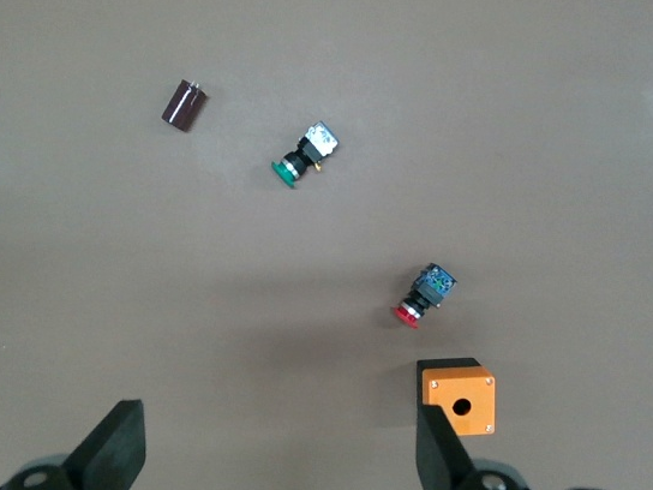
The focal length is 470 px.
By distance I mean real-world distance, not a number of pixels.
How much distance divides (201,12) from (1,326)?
459 mm

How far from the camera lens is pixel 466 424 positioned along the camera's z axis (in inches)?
21.49

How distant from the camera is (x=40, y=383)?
584mm

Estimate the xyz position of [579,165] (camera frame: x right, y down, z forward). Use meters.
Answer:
(0.309, -0.098, 0.573)

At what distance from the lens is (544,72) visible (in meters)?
0.56

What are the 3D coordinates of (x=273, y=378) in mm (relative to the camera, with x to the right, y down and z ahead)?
(-69, 172, 594)

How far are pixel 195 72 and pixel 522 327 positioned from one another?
51.2 cm

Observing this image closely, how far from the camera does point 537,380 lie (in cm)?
60.7

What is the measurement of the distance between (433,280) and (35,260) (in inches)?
19.28

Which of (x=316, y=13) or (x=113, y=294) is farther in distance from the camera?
(x=113, y=294)

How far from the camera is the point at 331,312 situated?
586 millimetres

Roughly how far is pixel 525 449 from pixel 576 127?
419mm

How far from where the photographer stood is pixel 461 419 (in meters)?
0.55

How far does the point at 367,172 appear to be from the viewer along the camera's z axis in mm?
564

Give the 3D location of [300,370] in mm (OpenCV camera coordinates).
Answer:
(-33, 161, 594)

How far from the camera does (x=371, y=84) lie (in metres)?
0.55

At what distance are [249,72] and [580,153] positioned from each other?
41.2 centimetres

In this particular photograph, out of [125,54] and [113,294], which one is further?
[113,294]

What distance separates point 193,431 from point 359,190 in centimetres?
37.8

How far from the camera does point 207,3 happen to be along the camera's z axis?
53.1 centimetres

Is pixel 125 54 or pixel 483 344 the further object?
pixel 483 344
